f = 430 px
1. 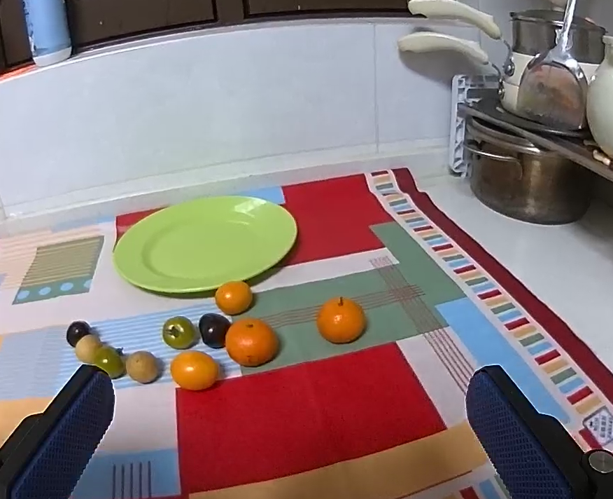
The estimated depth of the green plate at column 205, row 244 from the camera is 51.4 cm.
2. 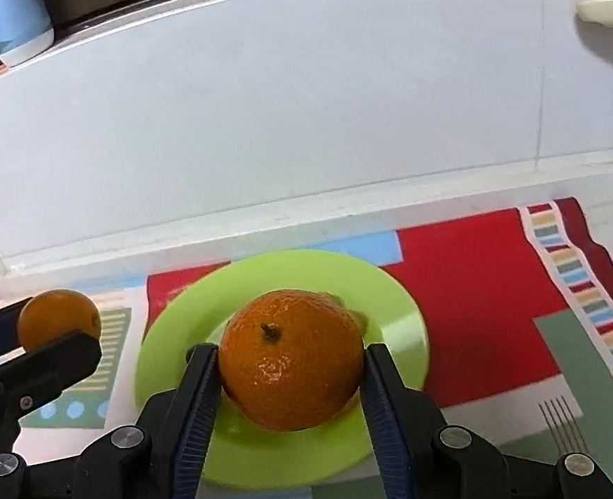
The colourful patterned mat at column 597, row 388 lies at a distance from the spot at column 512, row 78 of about 26.4 cm.
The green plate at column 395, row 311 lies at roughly 31.9 cm from the camera.
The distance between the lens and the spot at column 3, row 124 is 31.2 cm.
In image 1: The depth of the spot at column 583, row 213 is 52.0 cm.
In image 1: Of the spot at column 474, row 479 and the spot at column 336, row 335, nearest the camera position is the spot at column 474, row 479.
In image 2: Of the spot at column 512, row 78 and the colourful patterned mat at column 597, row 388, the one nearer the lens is the colourful patterned mat at column 597, row 388.
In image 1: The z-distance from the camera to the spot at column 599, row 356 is 31.5 cm.
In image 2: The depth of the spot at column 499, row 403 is 26.0 cm.
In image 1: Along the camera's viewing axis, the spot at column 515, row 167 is 50.3 cm out.
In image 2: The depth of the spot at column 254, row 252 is 40.1 cm.
